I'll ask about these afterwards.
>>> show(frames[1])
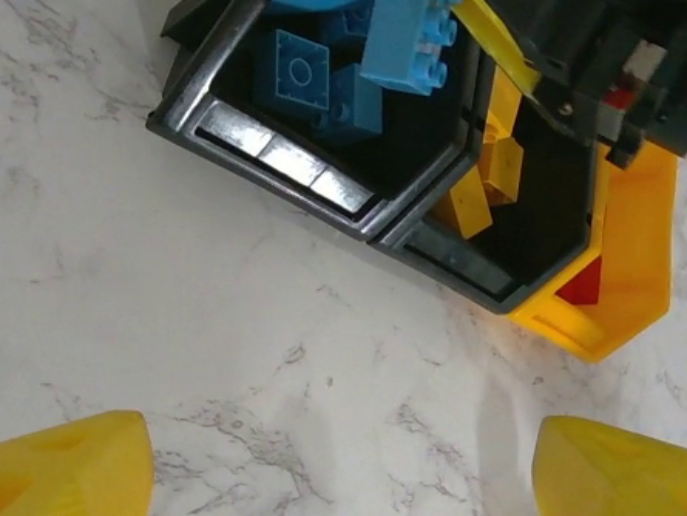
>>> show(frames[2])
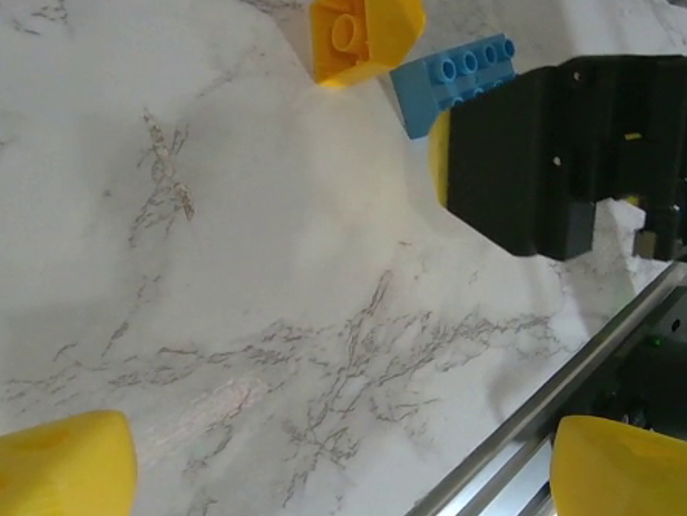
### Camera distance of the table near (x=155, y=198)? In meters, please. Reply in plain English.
The distance from the camera to the table near (x=155, y=198) comes out to 0.19 m.

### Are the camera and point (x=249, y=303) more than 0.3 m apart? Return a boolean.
false

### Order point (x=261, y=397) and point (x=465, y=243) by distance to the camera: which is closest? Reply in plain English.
Comparing how far point (x=261, y=397) and point (x=465, y=243) are from the camera, the nearer is point (x=261, y=397).

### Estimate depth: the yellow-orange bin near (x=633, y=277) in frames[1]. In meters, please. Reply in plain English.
The camera is separated from the yellow-orange bin near (x=633, y=277) in frames[1] by 0.44 m.

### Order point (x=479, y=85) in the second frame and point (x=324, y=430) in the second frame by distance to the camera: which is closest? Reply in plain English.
Comparing how far point (x=479, y=85) in the second frame and point (x=324, y=430) in the second frame are from the camera, the nearer is point (x=324, y=430) in the second frame.

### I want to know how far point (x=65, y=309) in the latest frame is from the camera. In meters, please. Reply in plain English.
Seen from the camera, point (x=65, y=309) in the latest frame lies at a depth of 0.17 m.

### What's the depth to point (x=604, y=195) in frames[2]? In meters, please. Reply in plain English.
The depth of point (x=604, y=195) in frames[2] is 0.18 m.

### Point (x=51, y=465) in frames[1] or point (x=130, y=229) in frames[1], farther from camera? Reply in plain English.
Comparing how far point (x=51, y=465) in frames[1] and point (x=130, y=229) in frames[1] are from the camera, the farther is point (x=130, y=229) in frames[1].

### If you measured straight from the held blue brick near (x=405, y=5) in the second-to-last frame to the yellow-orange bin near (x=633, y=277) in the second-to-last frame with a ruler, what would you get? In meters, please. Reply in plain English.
The distance of the held blue brick near (x=405, y=5) in the second-to-last frame from the yellow-orange bin near (x=633, y=277) in the second-to-last frame is about 0.31 m.

